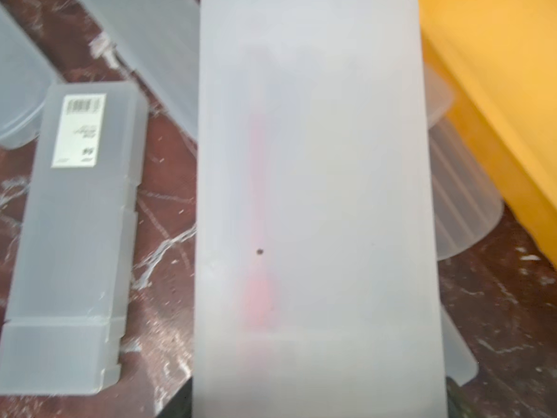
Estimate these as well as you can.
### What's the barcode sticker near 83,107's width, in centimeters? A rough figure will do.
3 centimeters

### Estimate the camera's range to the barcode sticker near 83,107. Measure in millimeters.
250 millimeters

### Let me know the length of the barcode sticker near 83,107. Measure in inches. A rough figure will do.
2 inches

